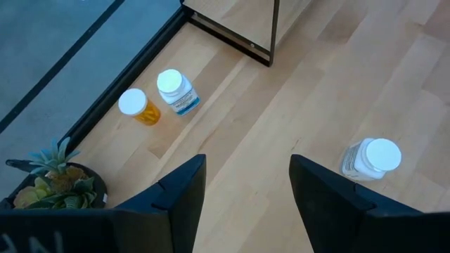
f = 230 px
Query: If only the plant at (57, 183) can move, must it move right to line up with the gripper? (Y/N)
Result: Y
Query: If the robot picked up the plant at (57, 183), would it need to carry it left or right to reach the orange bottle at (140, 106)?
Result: right
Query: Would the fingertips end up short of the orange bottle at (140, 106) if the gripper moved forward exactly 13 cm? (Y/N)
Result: Y
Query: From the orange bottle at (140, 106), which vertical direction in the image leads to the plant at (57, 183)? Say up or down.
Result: down
